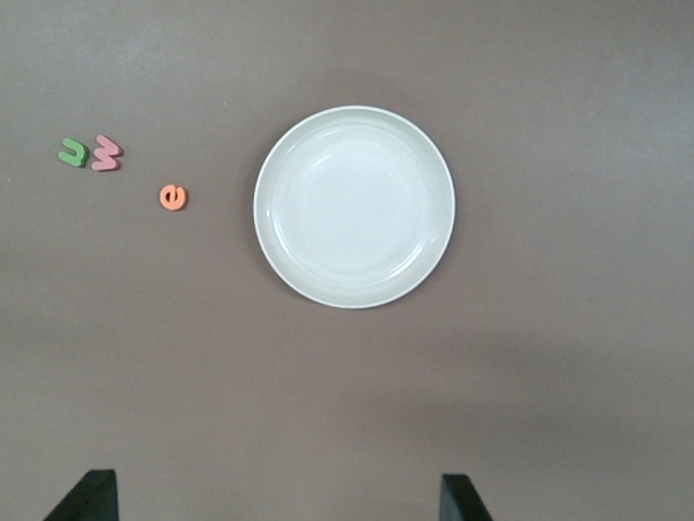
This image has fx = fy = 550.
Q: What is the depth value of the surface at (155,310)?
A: 58.2 centimetres
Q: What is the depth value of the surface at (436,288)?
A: 58.3 centimetres
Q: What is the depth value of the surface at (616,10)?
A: 54.4 centimetres
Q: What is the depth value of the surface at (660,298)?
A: 59.1 centimetres
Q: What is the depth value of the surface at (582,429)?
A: 61.2 centimetres
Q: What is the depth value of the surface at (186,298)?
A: 58.1 centimetres
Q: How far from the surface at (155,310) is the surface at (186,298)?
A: 3.7 centimetres
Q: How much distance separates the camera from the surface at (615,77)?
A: 55.4 centimetres
